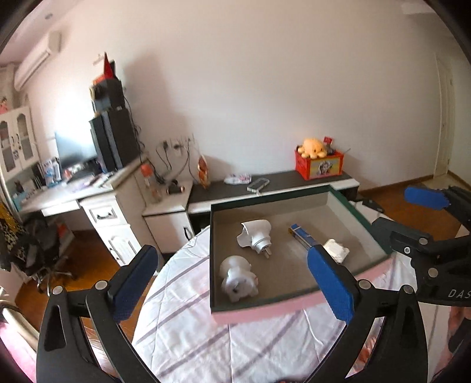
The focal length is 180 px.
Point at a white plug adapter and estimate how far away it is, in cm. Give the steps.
Location: (255, 237)
Endpoints: (252, 249), (262, 219)
Apparent size = sqrt((262 - 252)^2 + (249 - 219)^2) = 32 px
Actual size ≈ 5.4 cm
Distance = focal length * actual size / apparent size = 180 * 5.4 / 32 = 30.4 cm
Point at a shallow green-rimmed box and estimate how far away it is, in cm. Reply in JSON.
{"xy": [294, 196], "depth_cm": 37.8}
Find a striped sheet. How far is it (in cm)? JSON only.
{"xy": [188, 333], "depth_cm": 18.8}
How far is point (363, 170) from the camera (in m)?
1.369
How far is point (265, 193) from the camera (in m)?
1.086
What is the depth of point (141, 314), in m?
0.216
